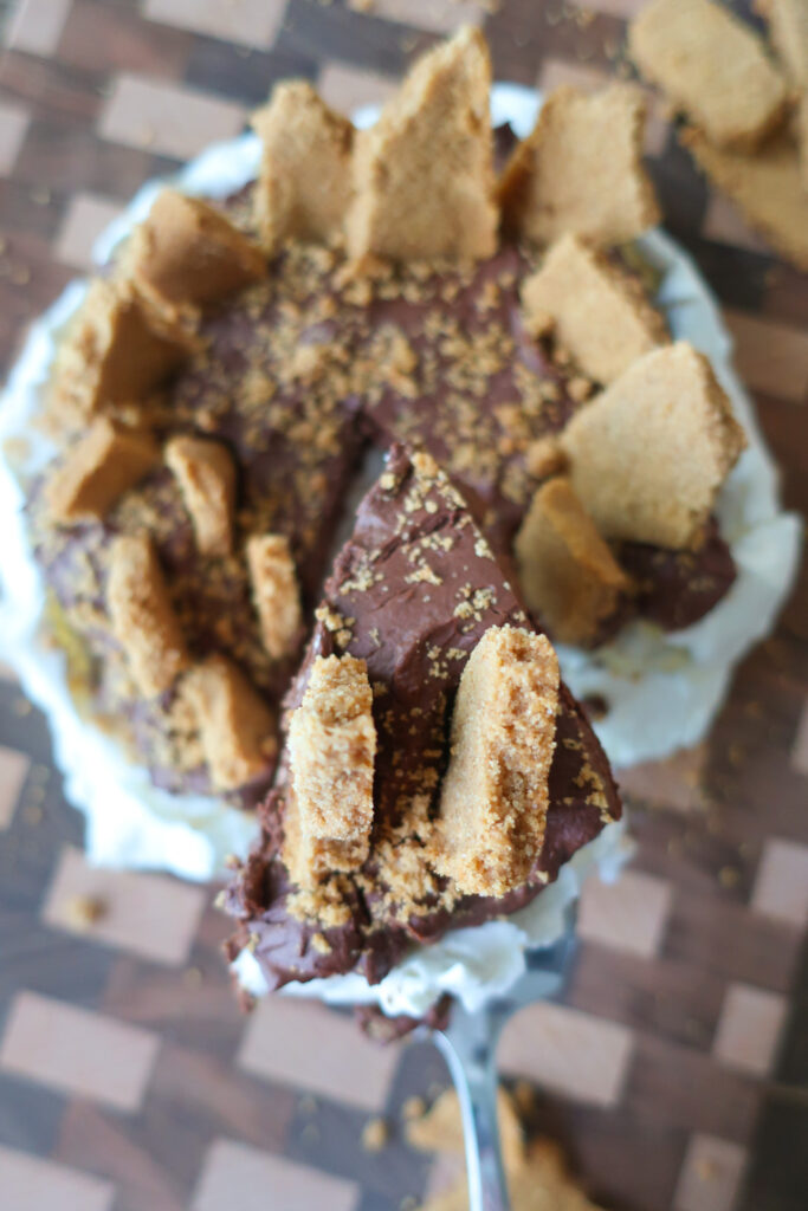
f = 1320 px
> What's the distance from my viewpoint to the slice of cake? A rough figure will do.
0.25 metres
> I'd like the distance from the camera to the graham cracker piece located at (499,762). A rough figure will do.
0.23 metres
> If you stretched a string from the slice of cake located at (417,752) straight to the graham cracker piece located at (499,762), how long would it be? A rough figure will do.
0.03 metres
